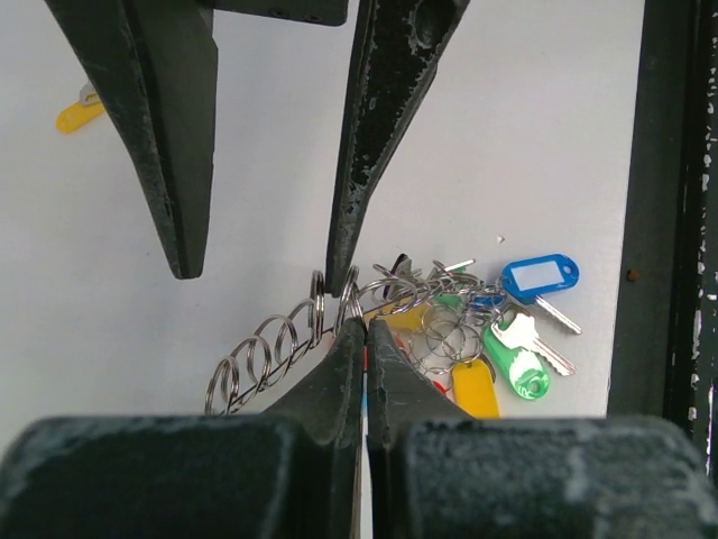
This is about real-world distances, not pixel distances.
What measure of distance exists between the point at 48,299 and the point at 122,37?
12.42 inches

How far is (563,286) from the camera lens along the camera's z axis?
274 mm

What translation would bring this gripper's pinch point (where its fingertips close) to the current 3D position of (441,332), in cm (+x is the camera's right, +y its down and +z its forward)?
(4.6, 1.9, 13.5)

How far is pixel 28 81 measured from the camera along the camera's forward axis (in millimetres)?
401

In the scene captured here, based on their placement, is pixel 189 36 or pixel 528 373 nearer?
pixel 189 36

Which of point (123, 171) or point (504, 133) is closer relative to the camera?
point (504, 133)

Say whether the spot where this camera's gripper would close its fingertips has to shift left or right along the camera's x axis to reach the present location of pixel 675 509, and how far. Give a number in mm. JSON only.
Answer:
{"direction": "right", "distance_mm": 18}

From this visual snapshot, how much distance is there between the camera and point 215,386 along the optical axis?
12.03 inches

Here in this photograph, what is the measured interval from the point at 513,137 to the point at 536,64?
0.056 meters

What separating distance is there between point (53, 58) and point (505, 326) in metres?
0.413

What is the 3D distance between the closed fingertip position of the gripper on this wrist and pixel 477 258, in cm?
16.2

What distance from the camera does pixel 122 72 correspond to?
9.6 cm

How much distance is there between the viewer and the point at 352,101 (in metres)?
0.100

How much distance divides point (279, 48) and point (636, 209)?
270 millimetres

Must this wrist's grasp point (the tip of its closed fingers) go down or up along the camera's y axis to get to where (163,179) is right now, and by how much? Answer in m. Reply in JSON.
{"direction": "up", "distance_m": 0.039}

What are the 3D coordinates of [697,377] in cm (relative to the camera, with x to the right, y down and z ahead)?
(18.3, 5.8, 25.3)

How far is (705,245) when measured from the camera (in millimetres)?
270

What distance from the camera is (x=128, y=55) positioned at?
9.4 centimetres

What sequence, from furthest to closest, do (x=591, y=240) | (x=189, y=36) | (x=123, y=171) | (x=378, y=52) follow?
(x=123, y=171)
(x=591, y=240)
(x=189, y=36)
(x=378, y=52)

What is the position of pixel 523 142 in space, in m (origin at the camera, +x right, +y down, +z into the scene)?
(0.105, -0.081, 0.306)

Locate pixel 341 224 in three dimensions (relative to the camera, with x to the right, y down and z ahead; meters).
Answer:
(-0.004, -0.011, 0.119)

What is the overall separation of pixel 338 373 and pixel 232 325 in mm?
228

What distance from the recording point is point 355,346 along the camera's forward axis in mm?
118

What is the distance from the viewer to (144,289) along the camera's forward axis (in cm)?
33.3

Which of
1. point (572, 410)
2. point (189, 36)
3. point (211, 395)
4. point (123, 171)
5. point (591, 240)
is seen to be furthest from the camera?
point (123, 171)

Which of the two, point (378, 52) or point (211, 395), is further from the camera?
point (211, 395)

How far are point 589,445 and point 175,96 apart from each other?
108 millimetres
